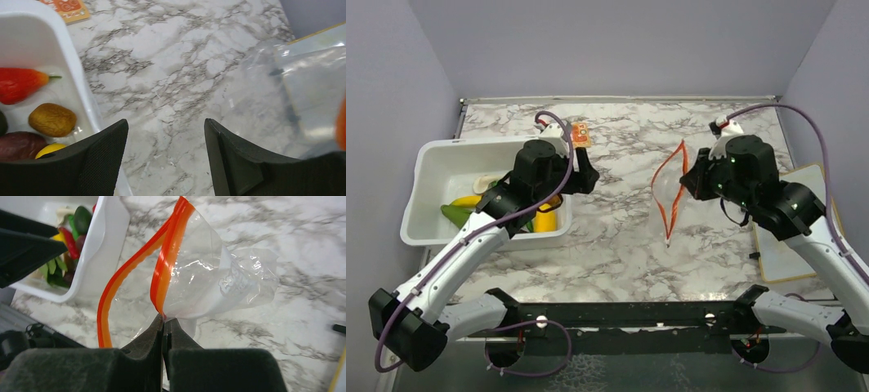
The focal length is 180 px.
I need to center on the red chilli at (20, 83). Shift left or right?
left

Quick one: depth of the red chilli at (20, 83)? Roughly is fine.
0.27 metres

